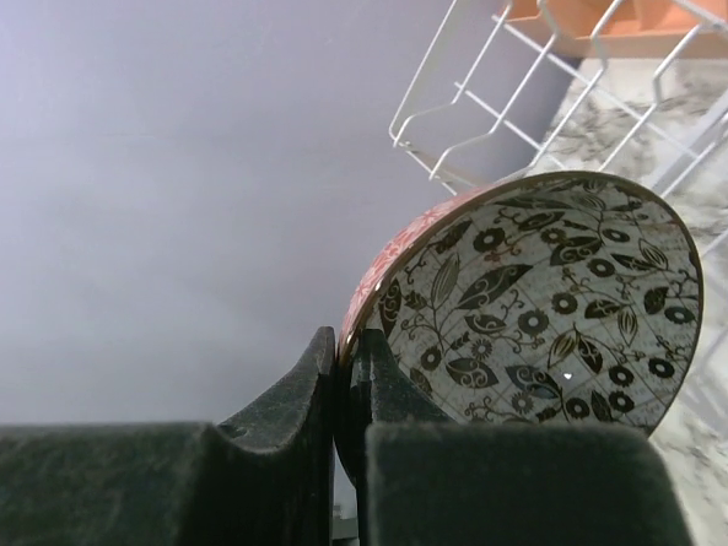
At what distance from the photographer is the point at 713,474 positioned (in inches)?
10.95

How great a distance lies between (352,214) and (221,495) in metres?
0.544

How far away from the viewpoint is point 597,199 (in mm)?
153

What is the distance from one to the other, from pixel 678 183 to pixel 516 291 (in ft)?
0.842

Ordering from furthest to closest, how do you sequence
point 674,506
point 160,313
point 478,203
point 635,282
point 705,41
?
point 160,313, point 705,41, point 635,282, point 478,203, point 674,506

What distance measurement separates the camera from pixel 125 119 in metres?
0.484

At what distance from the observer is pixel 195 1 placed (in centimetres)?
45.4

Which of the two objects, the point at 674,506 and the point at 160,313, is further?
the point at 160,313

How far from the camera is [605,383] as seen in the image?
0.174 metres

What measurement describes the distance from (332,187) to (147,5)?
0.808 ft

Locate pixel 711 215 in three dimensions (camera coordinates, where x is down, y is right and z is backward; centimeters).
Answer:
(-4.0, 23.9, -32.5)

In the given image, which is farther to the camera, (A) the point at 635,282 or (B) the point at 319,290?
(B) the point at 319,290

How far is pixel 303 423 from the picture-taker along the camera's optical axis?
0.251ft

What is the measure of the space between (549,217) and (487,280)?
0.032m

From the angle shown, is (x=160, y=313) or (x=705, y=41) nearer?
(x=705, y=41)

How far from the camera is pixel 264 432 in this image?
0.238 ft

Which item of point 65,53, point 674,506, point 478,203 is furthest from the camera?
point 65,53

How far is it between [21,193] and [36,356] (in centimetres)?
19.9

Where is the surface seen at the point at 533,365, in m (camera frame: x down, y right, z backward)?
(0.035, 0.064, -0.182)

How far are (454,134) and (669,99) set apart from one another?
22.4cm

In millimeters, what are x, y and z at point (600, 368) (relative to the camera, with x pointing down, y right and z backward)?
(35, 88, -176)

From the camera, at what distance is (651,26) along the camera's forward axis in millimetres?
379

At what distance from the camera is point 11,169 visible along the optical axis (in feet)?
1.581
